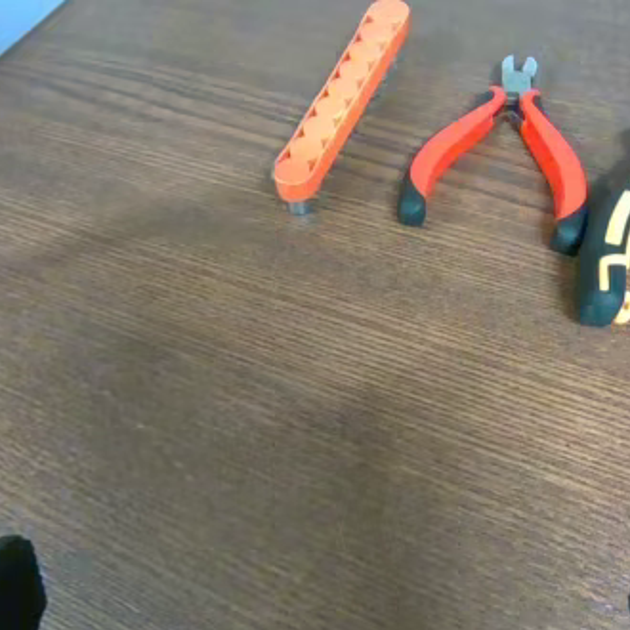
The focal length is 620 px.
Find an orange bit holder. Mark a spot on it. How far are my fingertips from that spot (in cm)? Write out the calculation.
Where the fingertips would meet: at (329, 568), depth ≈ 9.5 cm
Orange bit holder: at (340, 100), depth ≈ 25.6 cm
Forward = object depth − fingertip depth = 25.6 − 9.5 = 16.1 cm
Right of the fingertips ≈ 0.4 cm
Down from the fingertips ≈ -13.5 cm
Total distance = √(forward² + right² + down²) = √(16.1² + 0.4² + (-13.5)²) = 21.0 cm
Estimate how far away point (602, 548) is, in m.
0.18
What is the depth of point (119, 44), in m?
0.32
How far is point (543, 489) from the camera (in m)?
0.19
